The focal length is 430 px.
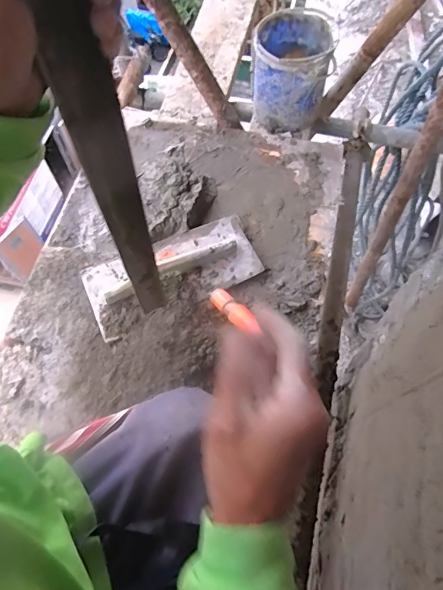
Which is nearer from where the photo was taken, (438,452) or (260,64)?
(438,452)

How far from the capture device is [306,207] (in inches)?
37.09

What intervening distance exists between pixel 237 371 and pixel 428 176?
132.3cm

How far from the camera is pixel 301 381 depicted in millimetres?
265

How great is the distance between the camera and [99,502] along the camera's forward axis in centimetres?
46.4

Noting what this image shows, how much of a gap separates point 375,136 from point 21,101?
1037 millimetres

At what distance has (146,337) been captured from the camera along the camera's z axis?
77.4 centimetres

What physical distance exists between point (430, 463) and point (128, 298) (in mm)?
563

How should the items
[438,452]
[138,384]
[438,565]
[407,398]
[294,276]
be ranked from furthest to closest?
[294,276] → [138,384] → [407,398] → [438,452] → [438,565]

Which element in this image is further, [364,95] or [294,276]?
[364,95]

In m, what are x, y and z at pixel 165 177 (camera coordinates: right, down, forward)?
(-0.119, -0.251, 0.914)

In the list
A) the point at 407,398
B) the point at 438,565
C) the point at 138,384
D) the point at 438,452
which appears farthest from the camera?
the point at 138,384

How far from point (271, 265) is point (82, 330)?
394mm

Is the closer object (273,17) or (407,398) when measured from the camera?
(407,398)

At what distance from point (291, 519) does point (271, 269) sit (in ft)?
1.52

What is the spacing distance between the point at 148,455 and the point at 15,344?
1.442 feet

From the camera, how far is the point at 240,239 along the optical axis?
0.88 metres

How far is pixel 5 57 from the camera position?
0.19m

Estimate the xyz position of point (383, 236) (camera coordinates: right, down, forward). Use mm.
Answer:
(485, -177, 1293)

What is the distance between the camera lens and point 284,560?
253mm

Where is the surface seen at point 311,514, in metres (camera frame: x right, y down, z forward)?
(0.164, 0.399, 0.806)

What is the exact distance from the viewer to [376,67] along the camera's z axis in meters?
2.44

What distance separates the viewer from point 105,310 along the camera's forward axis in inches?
32.13
